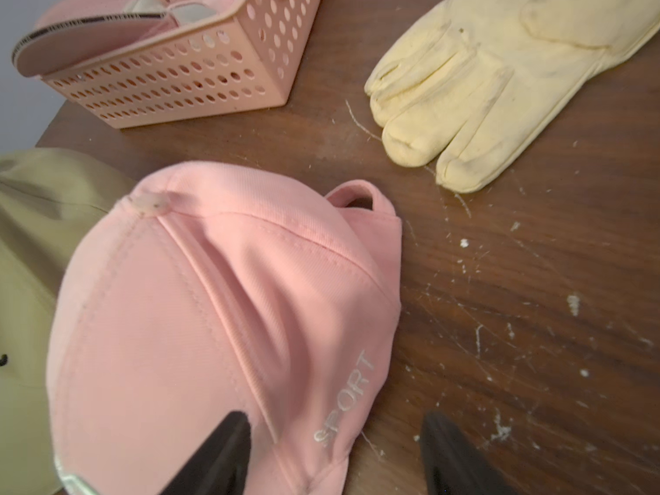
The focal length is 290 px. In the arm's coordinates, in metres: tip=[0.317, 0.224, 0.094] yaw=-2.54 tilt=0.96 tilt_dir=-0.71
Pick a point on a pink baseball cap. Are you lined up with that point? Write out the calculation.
Pink baseball cap: at (230, 303)
Spot straight below the gripper: (363, 421)
Gap right in the image ≈ -0.031 m
Gap up in the image ≈ 0.037 m
Image right, in the arm's axes = (cos(yaw), sin(yaw)) = (cos(-2.54), sin(-2.54)) = (-0.824, -0.566)
Image up, in the arm's axes = (-sin(yaw), cos(yaw)) = (0.566, -0.824)
Move = gap right × image right + gap up × image up = -0.031 × (-0.824, -0.566) + 0.037 × (0.566, -0.824) = (0.046, -0.013) m
Goal = tip + move = (0.317, 0.224) + (0.046, -0.013) = (0.363, 0.211) m
Distance to move = √(0.046² + (-0.013)²) = 0.048 m
Lined up (within 0.02 m)? 0.048 ≥ 0.02, so no
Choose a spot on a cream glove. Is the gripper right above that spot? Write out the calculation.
Cream glove: at (492, 61)
Spot straight below the gripper: (363, 421)
Gap right in the image ≈ 0.101 m
Gap up in the image ≈ 0.204 m
Image right, in the arm's axes = (cos(yaw), sin(yaw)) = (cos(-2.54), sin(-2.54)) = (-0.824, -0.566)
Image up, in the arm's axes = (-sin(yaw), cos(yaw)) = (0.566, -0.824)
Move = gap right × image right + gap up × image up = 0.101 × (-0.824, -0.566) + 0.204 × (0.566, -0.824) = (0.032, -0.225) m
Goal = tip + move = (0.317, 0.224) + (0.032, -0.225) = (0.349, -0.001) m
Distance to move = √(0.032² + (-0.225)²) = 0.227 m
Lined up (within 0.02 m)? 0.227 ≥ 0.02, so no
